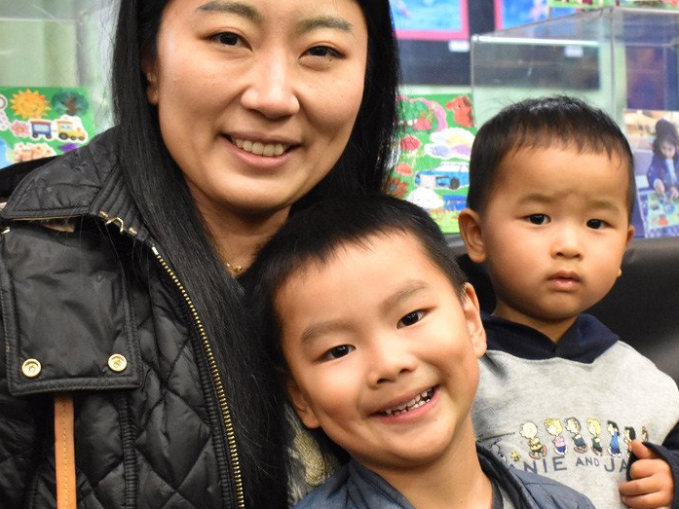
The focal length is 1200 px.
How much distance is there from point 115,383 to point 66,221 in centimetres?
21

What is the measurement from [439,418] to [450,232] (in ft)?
4.35

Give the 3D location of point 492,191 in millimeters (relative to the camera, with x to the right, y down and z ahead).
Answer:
(244, -101, 1920)

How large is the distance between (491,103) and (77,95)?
1.14 meters

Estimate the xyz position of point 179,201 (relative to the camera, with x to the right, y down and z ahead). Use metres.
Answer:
(-0.21, -0.07, 1.55)

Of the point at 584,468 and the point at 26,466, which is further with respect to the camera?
the point at 584,468

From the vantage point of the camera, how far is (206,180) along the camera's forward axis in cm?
156

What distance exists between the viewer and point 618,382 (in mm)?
1888

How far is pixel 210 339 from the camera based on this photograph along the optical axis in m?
1.46

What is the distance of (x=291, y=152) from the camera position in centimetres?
159

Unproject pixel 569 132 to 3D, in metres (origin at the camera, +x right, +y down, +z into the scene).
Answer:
(0.36, -0.19, 1.86)

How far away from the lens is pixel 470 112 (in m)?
2.98

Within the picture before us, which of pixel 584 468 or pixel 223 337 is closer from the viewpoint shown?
pixel 223 337

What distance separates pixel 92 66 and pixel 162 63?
103cm

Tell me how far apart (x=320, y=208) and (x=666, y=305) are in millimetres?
1005

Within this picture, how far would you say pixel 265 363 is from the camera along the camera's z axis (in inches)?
59.9

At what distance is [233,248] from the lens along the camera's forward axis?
1.68 metres

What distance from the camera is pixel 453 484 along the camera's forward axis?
1467mm

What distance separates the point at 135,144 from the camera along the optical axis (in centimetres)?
156

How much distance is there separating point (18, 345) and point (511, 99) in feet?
6.74

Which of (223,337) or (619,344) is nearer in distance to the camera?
(223,337)
